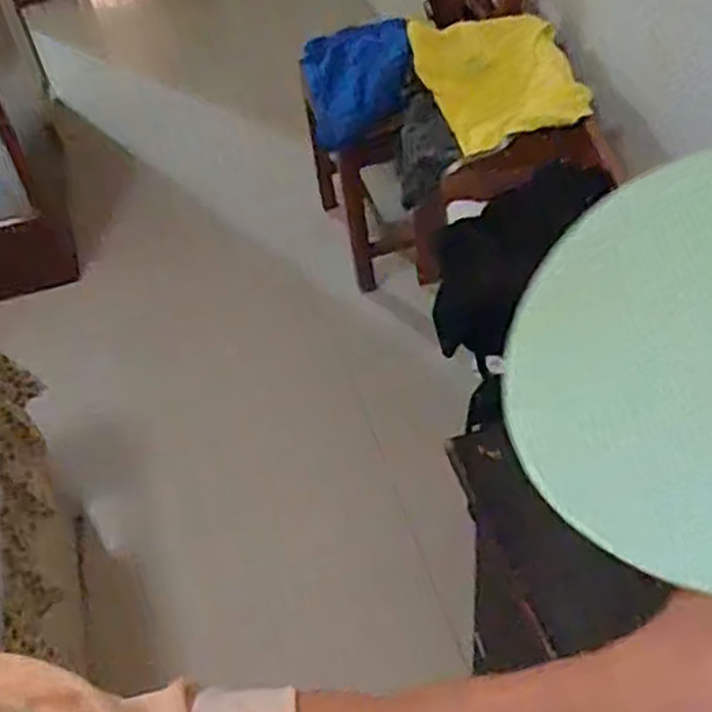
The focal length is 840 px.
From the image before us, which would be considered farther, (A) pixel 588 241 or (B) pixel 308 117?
(B) pixel 308 117

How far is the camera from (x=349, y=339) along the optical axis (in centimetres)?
201.7

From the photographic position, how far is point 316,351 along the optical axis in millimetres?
2075

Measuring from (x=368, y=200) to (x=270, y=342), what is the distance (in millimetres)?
482

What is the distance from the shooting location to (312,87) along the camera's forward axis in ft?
5.885

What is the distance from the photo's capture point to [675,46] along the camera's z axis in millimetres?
1628

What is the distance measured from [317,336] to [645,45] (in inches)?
38.24

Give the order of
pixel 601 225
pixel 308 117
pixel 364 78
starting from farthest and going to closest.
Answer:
pixel 308 117 → pixel 364 78 → pixel 601 225

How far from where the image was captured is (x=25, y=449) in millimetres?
1334

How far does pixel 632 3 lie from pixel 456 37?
33.9cm

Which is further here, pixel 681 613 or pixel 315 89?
pixel 315 89

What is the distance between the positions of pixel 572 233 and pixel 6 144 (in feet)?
5.852

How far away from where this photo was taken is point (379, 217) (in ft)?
6.441

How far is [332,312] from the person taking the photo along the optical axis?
6.703 feet

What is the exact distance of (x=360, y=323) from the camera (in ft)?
6.590

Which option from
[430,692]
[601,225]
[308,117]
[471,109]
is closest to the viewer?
[430,692]

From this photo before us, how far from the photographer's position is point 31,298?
82.06 inches

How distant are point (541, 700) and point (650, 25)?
1.603 m

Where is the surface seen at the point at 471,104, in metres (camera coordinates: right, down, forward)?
(0.207, -0.450, 1.488)

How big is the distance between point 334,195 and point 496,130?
2.459 feet

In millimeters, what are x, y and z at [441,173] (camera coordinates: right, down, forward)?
(146, -311, 1424)

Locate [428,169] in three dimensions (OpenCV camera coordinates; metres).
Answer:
(0.124, -0.321, 1.439)

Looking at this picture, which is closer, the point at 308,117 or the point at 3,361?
the point at 3,361
